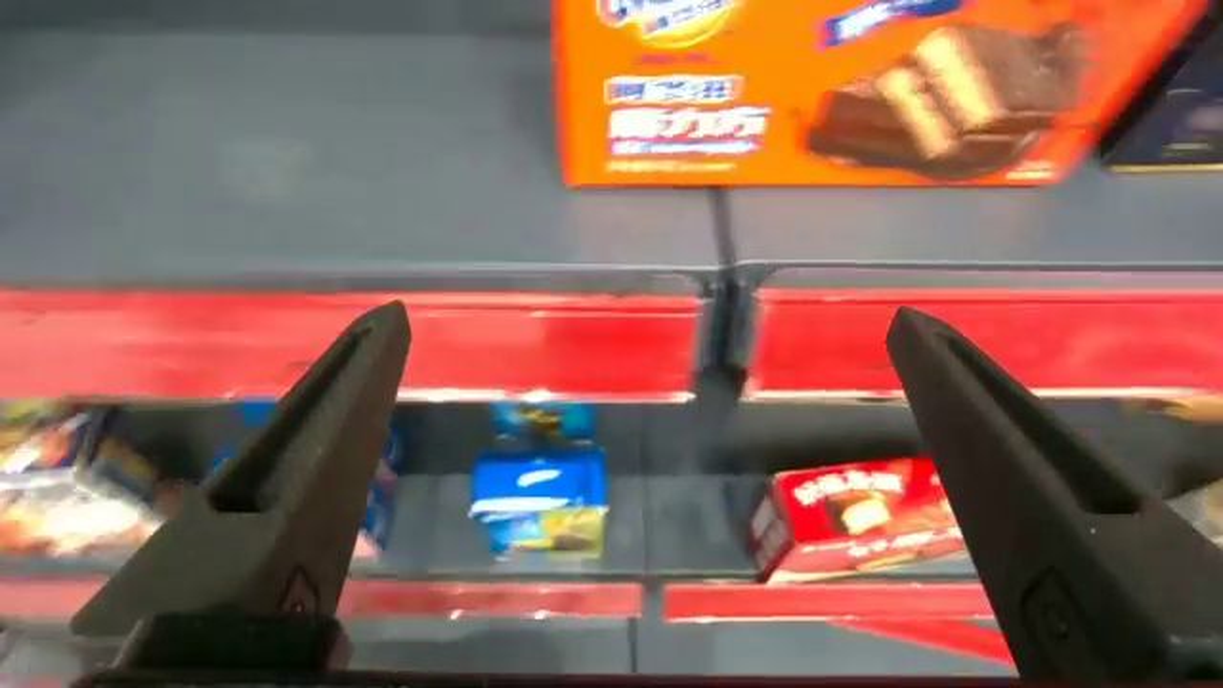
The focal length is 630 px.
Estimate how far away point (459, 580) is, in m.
0.56
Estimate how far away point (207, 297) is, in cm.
21.0
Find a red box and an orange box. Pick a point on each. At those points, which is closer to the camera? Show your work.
Red box: at (855, 516), depth ≈ 47.7 cm
Orange box: at (723, 92), depth ≈ 20.1 cm
Comparison: 20.1 < 47.7
Closer: orange box
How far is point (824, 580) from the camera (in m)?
0.55
